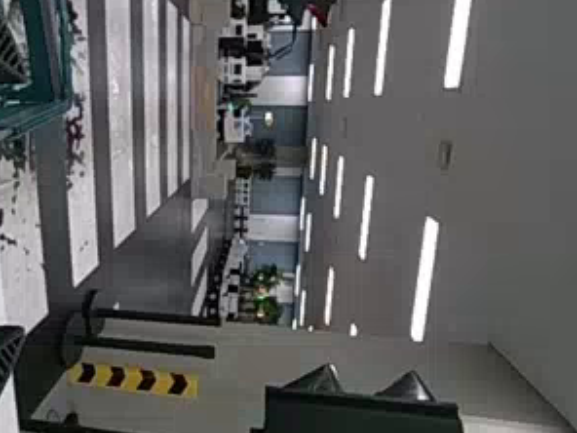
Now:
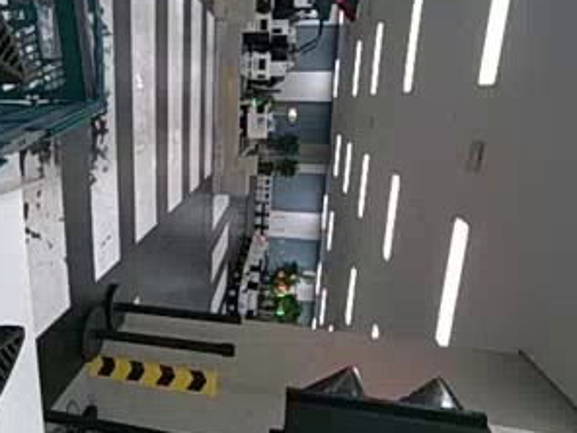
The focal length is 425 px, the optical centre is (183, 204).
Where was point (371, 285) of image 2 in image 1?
[348, 285]
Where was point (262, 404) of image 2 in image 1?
[242, 405]
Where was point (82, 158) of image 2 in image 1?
[59, 166]
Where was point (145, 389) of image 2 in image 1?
[126, 394]
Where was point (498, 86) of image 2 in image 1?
[462, 89]
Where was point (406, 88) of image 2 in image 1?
[377, 92]
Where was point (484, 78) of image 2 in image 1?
[449, 81]
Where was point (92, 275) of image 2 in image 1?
[70, 282]
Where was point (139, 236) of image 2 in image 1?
[117, 242]
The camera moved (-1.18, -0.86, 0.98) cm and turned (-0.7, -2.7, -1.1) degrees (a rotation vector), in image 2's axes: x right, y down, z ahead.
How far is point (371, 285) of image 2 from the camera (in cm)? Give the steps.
In image 1: (348, 285)
Lens distortion: small
With the camera's turn undone = (348, 285) rotated by (0.7, 2.7, 1.1) degrees = (369, 285)
Disparity in x = 369 - 371 = -2 px, too small to triangulate
Depth by eye ≈ 694.5 cm
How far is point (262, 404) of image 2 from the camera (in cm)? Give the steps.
In image 1: (242, 405)
Lens distortion: small
With the camera's turn undone = (242, 405) rotated by (0.7, 2.7, 1.1) degrees = (258, 401)
Disparity in x = 258 - 262 = -4 px, too small to triangulate
Depth by eye ≈ 240.9 cm
